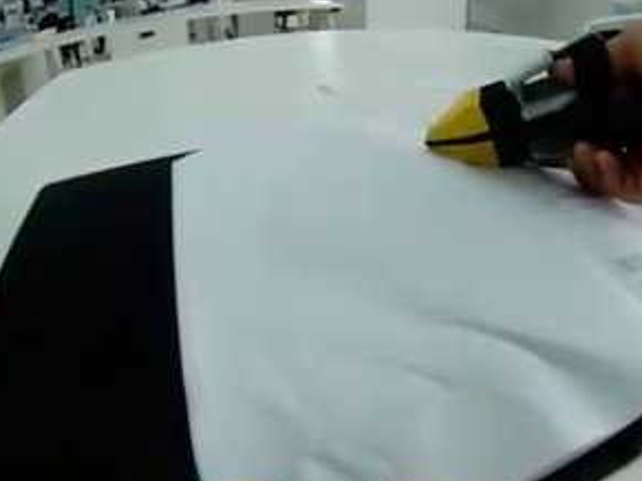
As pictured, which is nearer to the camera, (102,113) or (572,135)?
(572,135)

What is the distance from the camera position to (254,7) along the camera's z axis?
94.13 inches

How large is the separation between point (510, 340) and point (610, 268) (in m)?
0.077

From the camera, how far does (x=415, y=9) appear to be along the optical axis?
268.3 cm

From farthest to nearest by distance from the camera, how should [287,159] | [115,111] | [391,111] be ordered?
1. [115,111]
2. [391,111]
3. [287,159]

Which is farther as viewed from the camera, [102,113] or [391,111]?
[102,113]

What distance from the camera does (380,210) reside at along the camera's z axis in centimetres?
24.7

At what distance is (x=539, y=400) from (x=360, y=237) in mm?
118

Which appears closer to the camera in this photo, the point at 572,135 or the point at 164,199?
the point at 572,135

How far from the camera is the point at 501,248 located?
0.208 m

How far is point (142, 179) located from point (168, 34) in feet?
6.912

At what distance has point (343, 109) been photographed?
0.433m

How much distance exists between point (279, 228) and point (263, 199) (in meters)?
0.036

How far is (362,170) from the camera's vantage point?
0.291m

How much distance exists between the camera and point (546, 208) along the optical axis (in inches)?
9.37

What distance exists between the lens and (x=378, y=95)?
1.558 ft

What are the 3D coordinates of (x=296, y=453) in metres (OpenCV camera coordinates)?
(-0.008, 0.064, 0.129)

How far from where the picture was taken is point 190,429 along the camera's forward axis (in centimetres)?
13.9

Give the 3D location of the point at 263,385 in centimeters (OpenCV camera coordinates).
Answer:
(-2.0, 4.9, 15.3)

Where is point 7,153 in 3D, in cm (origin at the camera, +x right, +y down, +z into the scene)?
(-34.3, -10.3, 42.0)

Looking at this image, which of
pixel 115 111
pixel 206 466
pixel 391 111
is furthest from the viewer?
pixel 115 111

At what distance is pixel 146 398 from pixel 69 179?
0.246 meters

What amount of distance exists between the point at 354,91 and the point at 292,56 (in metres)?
0.277
